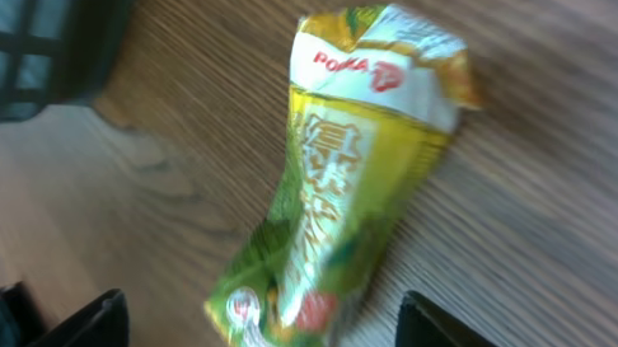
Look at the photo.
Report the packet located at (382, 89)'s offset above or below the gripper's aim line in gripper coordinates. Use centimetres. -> 3.8 cm up.
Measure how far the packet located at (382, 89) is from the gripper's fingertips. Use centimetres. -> 7.8 cm.
